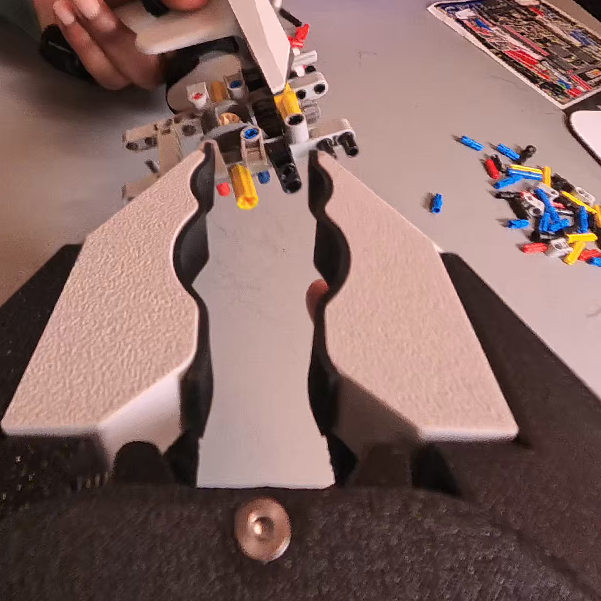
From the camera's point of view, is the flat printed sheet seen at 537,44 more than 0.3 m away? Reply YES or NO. YES.
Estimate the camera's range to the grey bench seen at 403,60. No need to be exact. 0.37 m.
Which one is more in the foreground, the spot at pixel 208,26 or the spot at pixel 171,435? The spot at pixel 171,435.
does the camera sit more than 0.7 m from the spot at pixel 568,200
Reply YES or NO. NO.
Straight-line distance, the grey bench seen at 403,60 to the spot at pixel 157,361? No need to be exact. 0.38 m.
